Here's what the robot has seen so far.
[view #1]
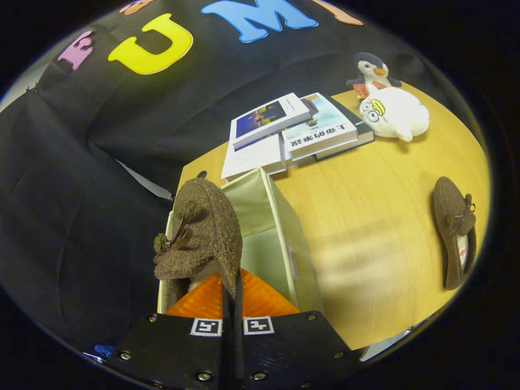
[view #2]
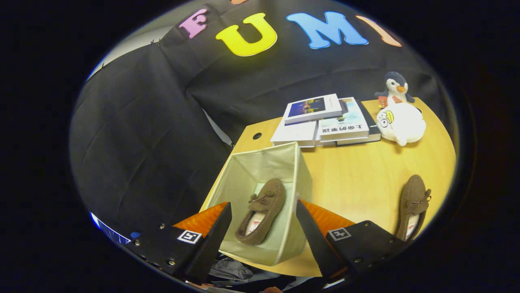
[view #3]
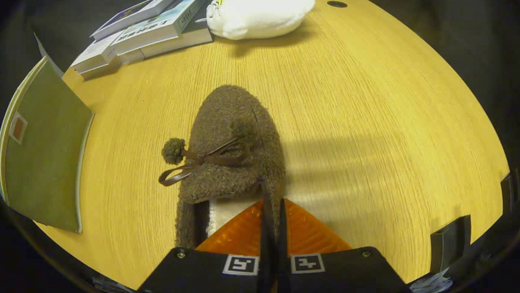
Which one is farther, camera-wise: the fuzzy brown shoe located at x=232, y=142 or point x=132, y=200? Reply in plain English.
Point x=132, y=200 is the farther one.

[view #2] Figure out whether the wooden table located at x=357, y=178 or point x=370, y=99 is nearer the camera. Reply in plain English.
It's the wooden table located at x=357, y=178.

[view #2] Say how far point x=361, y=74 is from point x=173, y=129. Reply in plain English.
It comes to 117.0 centimetres.

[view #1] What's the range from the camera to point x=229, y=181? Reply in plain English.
I'd estimate 45.2 centimetres.

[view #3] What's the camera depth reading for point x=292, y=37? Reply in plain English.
That's 30.1 centimetres.

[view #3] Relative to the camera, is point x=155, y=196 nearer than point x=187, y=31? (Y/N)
Y.

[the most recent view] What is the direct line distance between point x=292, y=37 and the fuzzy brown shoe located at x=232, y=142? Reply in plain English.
Close to 27.5 centimetres.

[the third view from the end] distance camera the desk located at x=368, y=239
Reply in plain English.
Looks like 26.5 centimetres.

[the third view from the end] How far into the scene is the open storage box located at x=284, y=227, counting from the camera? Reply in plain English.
18.6 centimetres, roughly.

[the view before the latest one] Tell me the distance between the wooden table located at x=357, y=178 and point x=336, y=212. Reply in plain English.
That's roughly 12.2 centimetres.

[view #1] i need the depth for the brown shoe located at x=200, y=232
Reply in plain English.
13.5 centimetres.

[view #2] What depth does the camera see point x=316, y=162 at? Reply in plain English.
41.3 centimetres or so.

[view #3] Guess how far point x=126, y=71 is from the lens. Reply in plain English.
Roughly 34.3 centimetres.

